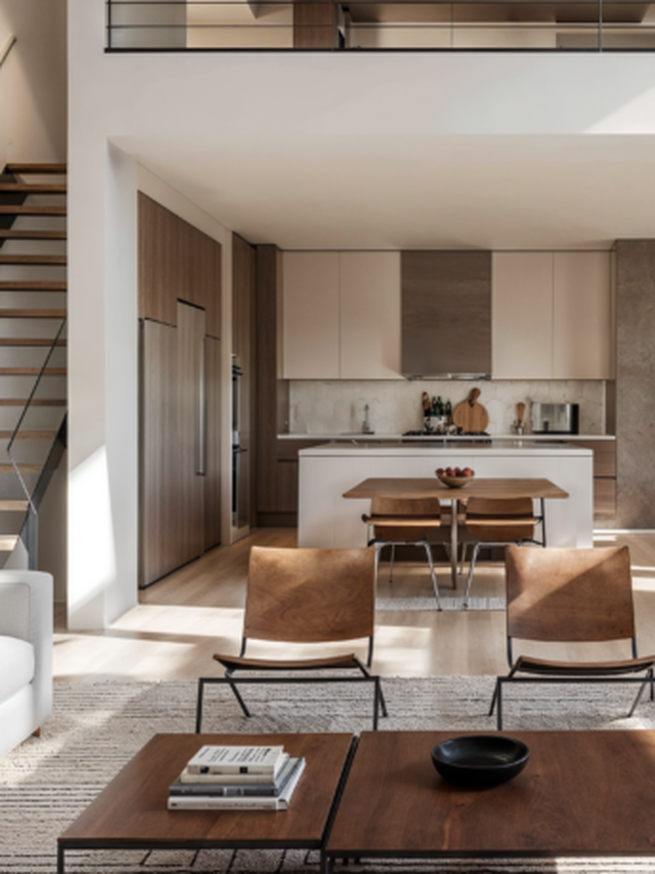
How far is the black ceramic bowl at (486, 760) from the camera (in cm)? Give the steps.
Edges: (431, 756), (529, 756)
Physical size ≈ 24.3 cm
Size in pixels = 529 - 431 = 98 px
Focal length ≈ 1070 px
Distance from the camera = focal length × physical size / size in pixels = 1070 × 24.3 / 98 = 265.3 cm
